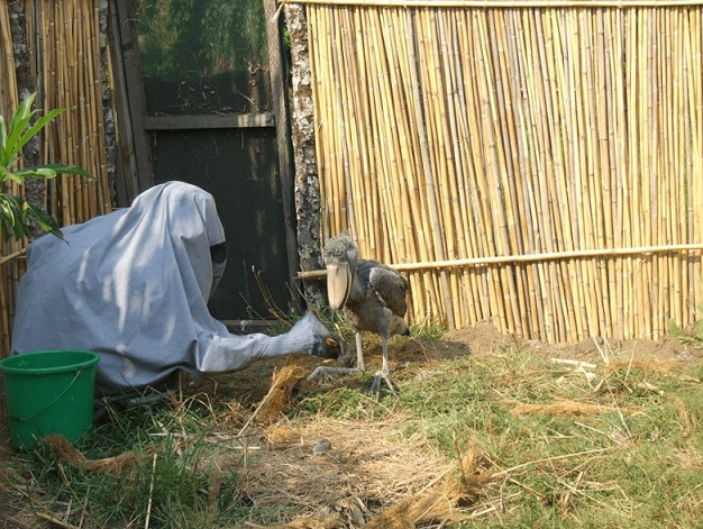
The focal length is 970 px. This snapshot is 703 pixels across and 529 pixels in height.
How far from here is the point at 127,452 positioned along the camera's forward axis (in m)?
4.66

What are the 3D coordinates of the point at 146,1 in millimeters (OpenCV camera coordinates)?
(-1451, -1860, 6879)

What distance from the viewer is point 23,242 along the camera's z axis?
599 centimetres

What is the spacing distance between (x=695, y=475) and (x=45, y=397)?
301 centimetres

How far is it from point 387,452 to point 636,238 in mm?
2567

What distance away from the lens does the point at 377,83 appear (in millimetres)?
6520

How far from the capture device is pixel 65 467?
447 cm

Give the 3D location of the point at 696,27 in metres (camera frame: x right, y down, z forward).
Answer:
(2.26, -1.55, 6.35)

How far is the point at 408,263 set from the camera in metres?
6.58

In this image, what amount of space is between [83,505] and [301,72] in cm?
344

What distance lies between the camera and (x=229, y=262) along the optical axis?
712 cm

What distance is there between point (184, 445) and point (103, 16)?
3.25 metres

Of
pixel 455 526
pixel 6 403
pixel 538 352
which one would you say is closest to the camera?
pixel 455 526

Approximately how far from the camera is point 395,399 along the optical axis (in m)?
5.52

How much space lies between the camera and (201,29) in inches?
272

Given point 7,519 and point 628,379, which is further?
point 628,379

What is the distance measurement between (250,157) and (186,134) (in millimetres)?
492

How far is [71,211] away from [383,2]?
246cm

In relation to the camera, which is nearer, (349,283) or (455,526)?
(455,526)

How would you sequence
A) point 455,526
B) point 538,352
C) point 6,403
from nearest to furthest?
point 455,526
point 6,403
point 538,352

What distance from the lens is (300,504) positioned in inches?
167

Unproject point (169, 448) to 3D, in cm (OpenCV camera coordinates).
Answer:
(-84, 84, 445)

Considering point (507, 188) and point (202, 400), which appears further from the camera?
point (507, 188)
